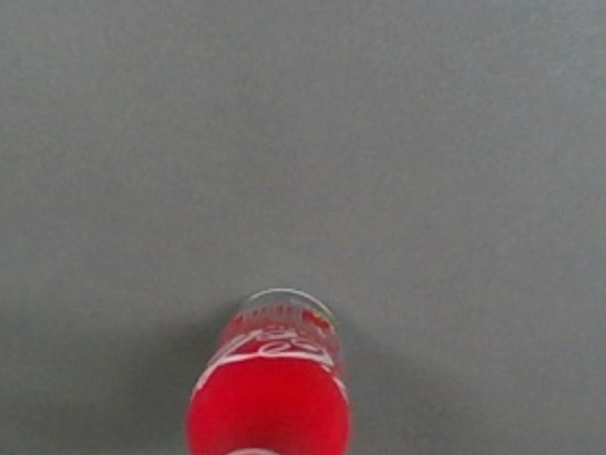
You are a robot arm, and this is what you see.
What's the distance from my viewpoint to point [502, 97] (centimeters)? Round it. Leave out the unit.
36
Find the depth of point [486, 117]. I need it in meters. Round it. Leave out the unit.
0.36
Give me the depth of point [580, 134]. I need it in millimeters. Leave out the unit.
363
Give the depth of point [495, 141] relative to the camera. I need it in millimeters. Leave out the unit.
363
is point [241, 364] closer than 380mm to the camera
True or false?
True.
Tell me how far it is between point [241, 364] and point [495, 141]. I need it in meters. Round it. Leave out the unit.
0.16
